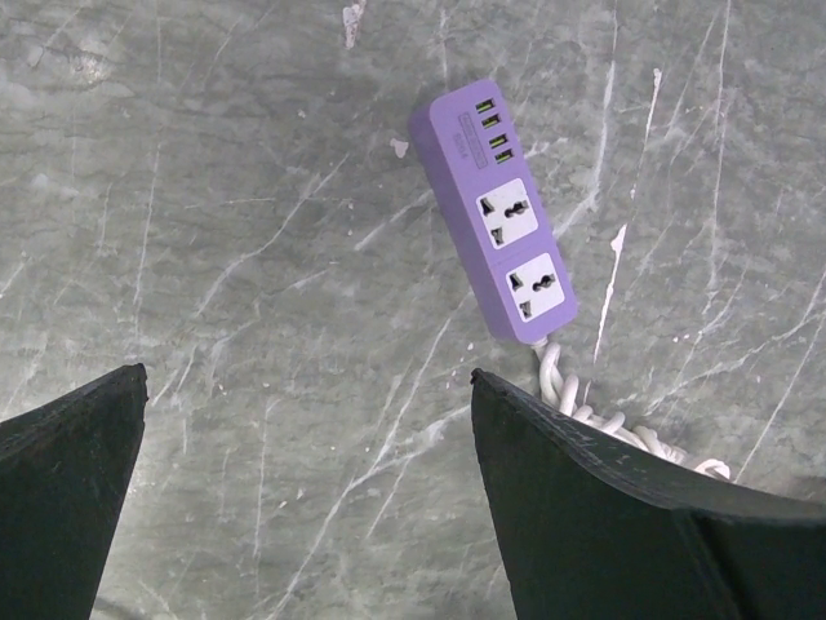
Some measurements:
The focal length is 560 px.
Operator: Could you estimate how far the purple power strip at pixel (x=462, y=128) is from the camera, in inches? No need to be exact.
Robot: 13
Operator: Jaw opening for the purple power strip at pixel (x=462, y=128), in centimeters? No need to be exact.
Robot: 6
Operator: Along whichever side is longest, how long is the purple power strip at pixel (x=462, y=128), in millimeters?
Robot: 158
